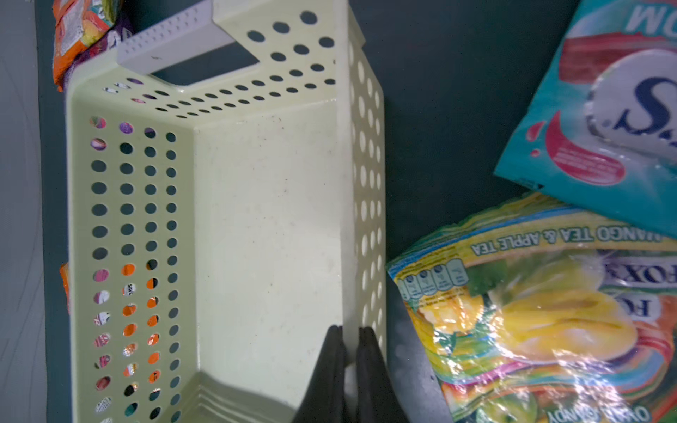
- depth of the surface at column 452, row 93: 14 centimeters
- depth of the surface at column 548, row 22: 12 centimeters
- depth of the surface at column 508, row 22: 13 centimeters
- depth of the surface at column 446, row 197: 14 centimeters
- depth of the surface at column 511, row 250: 11 centimeters
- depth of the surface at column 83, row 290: 16 centimeters
